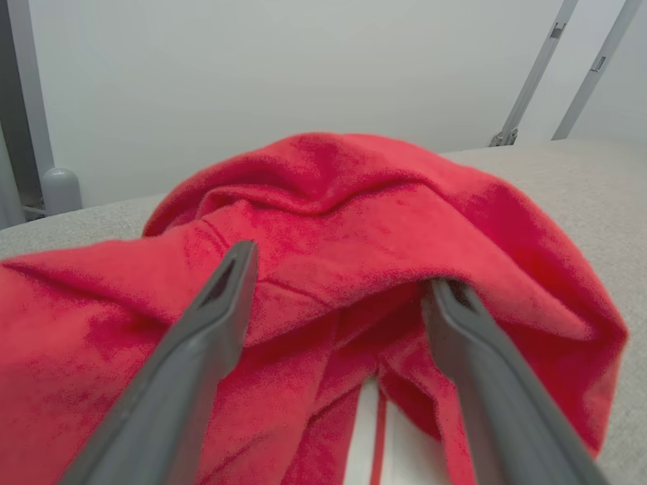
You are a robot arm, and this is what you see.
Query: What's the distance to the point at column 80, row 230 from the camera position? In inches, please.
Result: 10.6 inches.
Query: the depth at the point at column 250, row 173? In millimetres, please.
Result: 126 millimetres.
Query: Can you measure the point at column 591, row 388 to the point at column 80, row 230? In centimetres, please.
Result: 29.0 centimetres.
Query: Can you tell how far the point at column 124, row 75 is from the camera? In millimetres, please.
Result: 474 millimetres.
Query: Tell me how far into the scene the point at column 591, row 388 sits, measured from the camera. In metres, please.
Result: 0.122 metres.
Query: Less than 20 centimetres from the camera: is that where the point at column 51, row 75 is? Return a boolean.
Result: False
